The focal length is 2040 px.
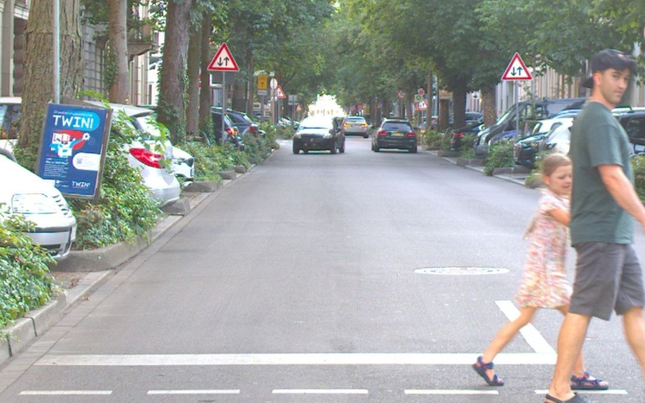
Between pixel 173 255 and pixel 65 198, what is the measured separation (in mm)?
4087

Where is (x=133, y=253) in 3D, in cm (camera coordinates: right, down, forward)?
(-178, 48, 1928)

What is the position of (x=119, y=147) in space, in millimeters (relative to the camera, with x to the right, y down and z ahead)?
(-1951, -518, 19611)

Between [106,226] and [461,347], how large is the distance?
707 centimetres

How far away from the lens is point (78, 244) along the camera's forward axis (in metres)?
16.7

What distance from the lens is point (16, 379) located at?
37.8 ft

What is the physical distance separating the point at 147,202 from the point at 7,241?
22.7ft

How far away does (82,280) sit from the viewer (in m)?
17.5

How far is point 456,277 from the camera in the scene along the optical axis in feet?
57.1

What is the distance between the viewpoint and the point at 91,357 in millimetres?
12436

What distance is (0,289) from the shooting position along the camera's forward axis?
12.9 m

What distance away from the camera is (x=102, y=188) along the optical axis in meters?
19.7

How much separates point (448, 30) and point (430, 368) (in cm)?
6459

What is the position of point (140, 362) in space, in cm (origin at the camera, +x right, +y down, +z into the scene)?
(-107, 94, 1207)

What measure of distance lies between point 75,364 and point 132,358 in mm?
445

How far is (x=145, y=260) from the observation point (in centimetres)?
1991

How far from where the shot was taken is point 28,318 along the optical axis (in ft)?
42.8

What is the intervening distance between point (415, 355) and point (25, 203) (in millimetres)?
4856
